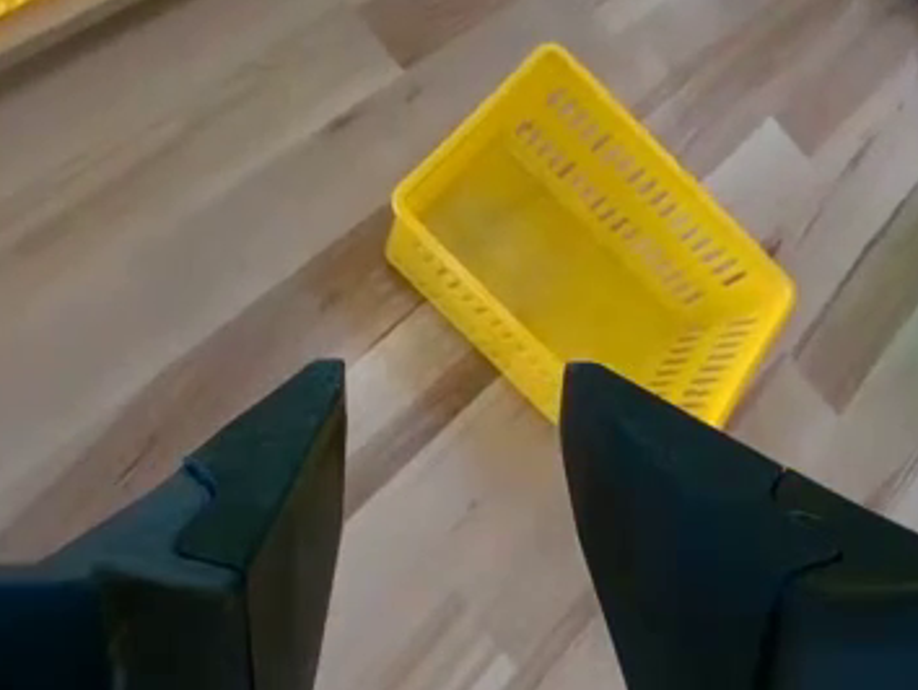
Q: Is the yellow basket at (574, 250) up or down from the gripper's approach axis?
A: down
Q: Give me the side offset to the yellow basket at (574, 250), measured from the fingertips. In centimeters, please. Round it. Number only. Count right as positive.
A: 7
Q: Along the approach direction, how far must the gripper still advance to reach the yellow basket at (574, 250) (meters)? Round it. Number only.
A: 0.28
